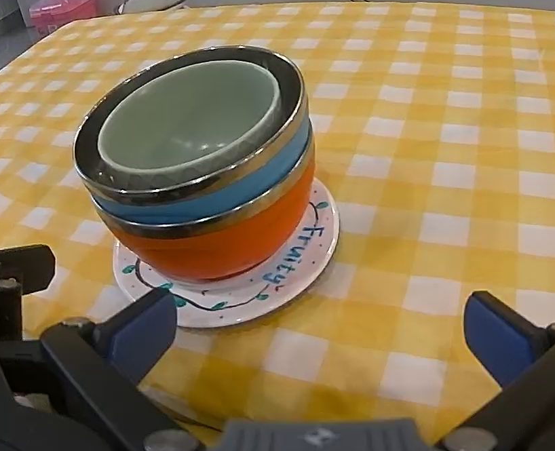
[request] How much distance separates the camera from the point at (161,262)? Measure in mm.
[reply] 237
[request] The point at (475,231) is how far from the camera? Measure in mm.
[reply] 310
[request] Assess if the point at (297,402) is at a larger distance from the camera than the point at (513,33).
[reply] no
[request] Roughly how far is the point at (161,262) from the point at (140,5) in the actual scene? Measure in mm.
[reply] 1442
[request] the point at (8,242) vs the point at (152,61), which is further away
[reply] point at (152,61)
[request] Estimate how far the point at (152,61) lies from the point at (297,402) in the physical scene. Measure in mm.
[reply] 487
[request] depth of the point at (140,5)
Measure in mm.
[reply] 1443
